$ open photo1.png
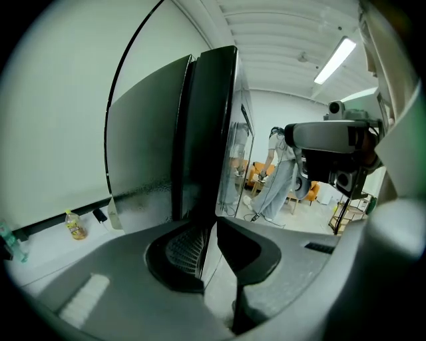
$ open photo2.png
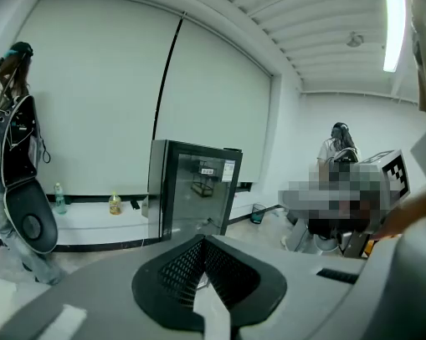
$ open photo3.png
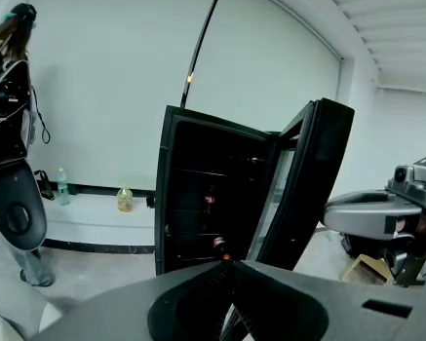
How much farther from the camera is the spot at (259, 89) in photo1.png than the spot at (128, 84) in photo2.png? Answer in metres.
1.44m
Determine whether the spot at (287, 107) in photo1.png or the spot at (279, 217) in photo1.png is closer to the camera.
the spot at (279, 217) in photo1.png
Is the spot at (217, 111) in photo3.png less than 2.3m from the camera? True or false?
true
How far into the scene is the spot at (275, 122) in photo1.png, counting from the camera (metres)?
about 2.38m
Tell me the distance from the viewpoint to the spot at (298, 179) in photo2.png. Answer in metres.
about 2.48m
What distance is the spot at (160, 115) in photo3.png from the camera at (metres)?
about 1.05m
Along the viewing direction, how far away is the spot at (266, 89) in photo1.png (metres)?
about 2.14m
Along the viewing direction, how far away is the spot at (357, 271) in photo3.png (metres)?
about 0.97m
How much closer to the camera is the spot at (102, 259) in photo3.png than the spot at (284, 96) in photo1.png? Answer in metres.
1.23m
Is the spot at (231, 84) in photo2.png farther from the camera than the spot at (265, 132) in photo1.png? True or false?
false
